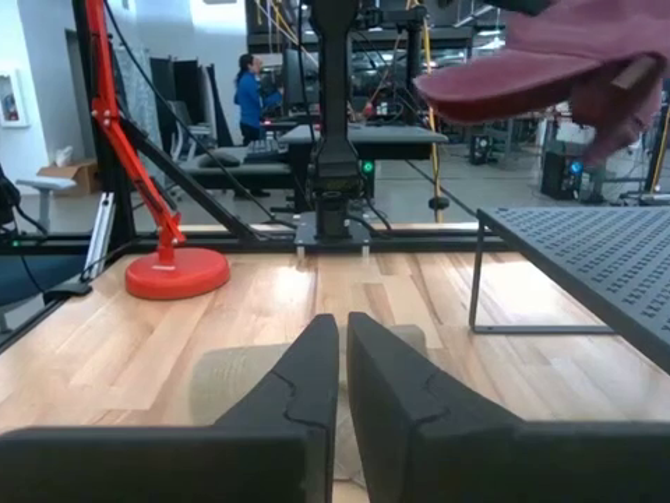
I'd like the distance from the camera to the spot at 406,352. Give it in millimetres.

83 millimetres

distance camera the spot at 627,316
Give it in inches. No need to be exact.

10 inches

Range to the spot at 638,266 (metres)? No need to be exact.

0.32 metres

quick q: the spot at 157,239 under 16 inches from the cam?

No

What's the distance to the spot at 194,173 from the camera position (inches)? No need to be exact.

50 inches

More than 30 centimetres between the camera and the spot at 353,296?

Yes

